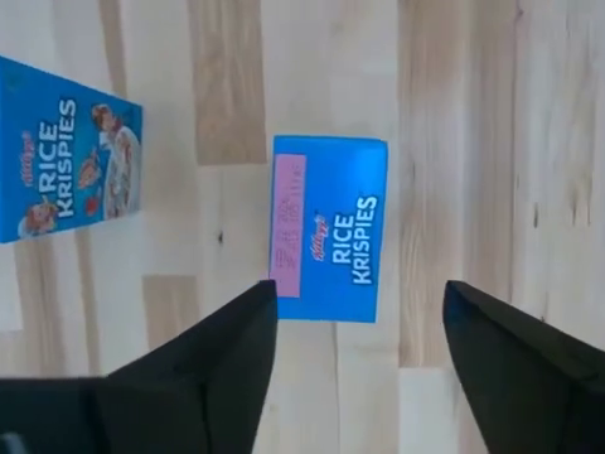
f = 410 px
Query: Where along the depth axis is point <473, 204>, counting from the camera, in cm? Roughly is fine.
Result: ~27 centimeters
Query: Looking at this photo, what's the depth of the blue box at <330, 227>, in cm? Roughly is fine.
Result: ~15 centimeters
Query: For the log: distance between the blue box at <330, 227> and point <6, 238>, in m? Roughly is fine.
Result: ~0.13 meters
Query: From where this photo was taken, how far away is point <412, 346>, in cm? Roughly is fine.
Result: ~28 centimeters
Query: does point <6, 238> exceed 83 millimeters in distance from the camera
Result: Yep
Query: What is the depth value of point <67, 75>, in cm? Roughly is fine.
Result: ~27 centimeters
